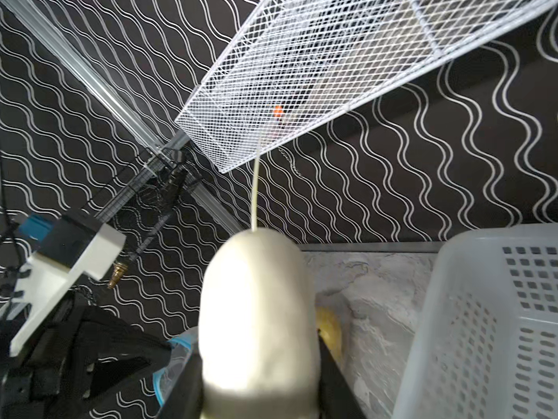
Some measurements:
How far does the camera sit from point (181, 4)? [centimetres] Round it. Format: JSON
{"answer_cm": 41}

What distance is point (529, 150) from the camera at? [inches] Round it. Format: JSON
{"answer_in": 13}

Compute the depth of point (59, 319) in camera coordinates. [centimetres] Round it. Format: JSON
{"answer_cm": 19}

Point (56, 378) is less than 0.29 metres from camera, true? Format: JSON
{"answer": true}

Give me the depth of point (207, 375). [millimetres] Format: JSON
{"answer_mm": 71}

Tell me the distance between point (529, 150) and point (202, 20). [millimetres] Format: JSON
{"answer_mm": 475}

